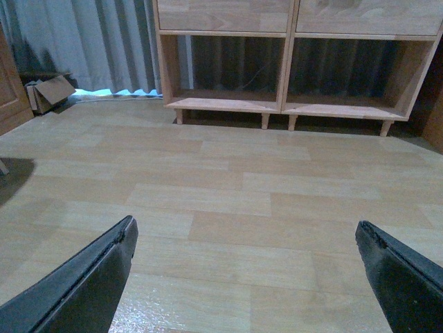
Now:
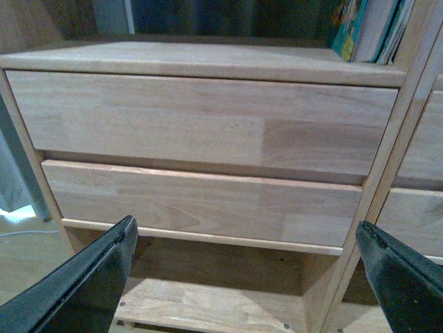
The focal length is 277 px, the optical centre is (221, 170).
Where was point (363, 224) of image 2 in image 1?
on the gripper
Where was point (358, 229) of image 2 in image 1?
on the gripper
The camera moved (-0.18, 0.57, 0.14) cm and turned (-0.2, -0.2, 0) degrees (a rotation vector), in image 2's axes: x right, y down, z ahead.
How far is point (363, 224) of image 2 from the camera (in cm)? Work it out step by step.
Match in image 1: it moves with the camera, so can't triangulate
Depth by eye ≈ 10.0 cm
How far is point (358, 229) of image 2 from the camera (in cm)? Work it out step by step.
Match in image 1: it moves with the camera, so can't triangulate
Depth by eye ≈ 10.1 cm
